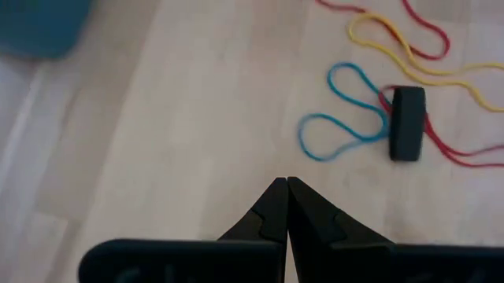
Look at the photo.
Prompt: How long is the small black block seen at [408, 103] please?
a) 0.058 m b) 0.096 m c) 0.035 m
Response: a

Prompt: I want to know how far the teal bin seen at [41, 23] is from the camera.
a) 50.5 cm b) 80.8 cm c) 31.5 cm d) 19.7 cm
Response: d

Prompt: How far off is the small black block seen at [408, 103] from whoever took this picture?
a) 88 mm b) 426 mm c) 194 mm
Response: c

